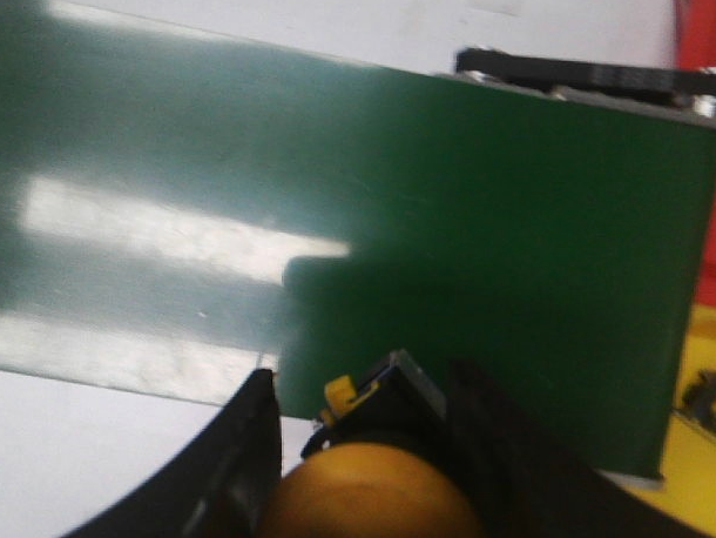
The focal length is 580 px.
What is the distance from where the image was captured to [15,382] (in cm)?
29.9

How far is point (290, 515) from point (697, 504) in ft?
0.984

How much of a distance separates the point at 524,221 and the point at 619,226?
0.039 m

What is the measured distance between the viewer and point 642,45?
310mm

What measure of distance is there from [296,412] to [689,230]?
0.175 meters

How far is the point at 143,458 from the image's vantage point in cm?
30.0

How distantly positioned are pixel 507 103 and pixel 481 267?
0.067 m

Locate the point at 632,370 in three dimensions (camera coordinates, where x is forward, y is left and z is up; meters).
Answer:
(0.236, -0.110, -0.041)

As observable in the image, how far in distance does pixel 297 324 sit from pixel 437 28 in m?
0.181

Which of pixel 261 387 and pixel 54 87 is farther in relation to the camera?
pixel 54 87

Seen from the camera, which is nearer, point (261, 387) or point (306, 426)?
point (261, 387)

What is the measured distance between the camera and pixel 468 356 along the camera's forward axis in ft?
0.767

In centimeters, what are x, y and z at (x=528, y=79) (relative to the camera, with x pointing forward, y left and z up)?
(25.7, -7.6, 8.4)

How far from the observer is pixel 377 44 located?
30.6 centimetres

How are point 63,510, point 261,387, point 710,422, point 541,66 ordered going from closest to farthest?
1. point 261,387
2. point 541,66
3. point 710,422
4. point 63,510

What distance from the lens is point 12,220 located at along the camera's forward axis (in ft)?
0.744

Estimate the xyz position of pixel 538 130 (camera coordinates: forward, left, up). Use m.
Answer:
(0.234, -0.073, 0.056)

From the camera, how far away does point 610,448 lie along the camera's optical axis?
236 millimetres

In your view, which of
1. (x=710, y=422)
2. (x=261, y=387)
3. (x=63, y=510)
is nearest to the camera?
(x=261, y=387)

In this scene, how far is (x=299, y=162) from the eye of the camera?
0.230 metres

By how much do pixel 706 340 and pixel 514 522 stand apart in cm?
28.6

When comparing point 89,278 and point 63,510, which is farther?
point 63,510

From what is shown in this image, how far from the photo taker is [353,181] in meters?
0.231
